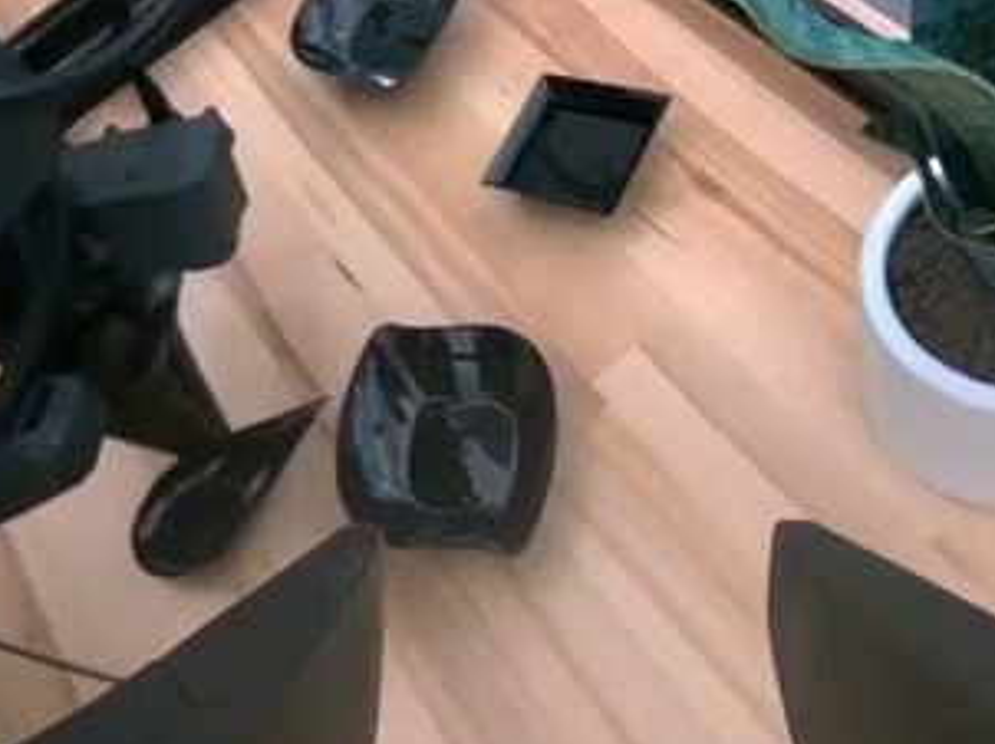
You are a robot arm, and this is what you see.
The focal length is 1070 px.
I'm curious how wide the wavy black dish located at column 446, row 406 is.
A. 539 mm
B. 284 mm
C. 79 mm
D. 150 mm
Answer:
C
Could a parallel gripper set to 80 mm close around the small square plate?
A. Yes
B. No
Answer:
A
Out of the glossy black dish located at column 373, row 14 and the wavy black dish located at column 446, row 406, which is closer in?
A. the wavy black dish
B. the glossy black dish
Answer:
A
